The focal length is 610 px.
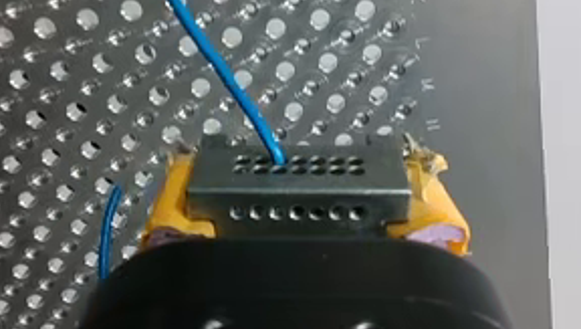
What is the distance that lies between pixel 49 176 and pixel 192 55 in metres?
0.094

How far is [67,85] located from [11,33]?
33 millimetres

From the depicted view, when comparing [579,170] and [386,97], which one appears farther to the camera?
[579,170]

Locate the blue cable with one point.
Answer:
(184,15)

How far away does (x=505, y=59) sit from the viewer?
11.77 inches

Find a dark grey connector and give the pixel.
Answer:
(295, 186)

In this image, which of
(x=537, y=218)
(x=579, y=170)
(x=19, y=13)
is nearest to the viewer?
(x=19, y=13)

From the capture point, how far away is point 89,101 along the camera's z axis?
0.954 feet

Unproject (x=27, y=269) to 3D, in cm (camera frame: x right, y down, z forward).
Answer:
(-14.2, 5.7, 33.4)

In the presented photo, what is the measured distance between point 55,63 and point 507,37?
21.6 cm

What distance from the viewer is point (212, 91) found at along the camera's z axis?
0.307 m

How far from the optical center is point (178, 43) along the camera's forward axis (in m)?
0.295

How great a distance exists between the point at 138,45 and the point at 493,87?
0.580ft

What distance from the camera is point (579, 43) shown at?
0.413 m

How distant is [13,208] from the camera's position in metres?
0.314

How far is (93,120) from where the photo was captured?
0.294 meters

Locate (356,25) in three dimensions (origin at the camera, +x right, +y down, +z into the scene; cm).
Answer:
(3.2, -6.8, 29.4)

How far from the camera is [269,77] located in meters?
0.307

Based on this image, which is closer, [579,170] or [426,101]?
[426,101]
